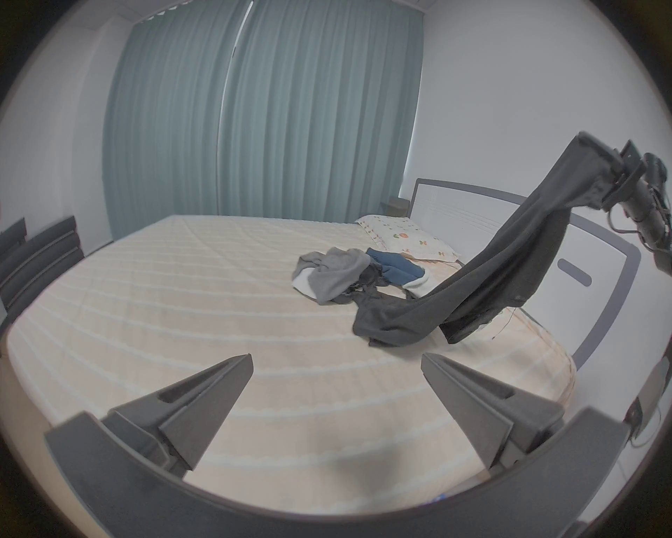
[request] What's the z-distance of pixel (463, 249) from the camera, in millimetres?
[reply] 873 mm
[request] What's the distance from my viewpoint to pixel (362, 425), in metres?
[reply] 0.226 m
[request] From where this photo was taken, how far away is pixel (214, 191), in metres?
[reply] 1.361 m
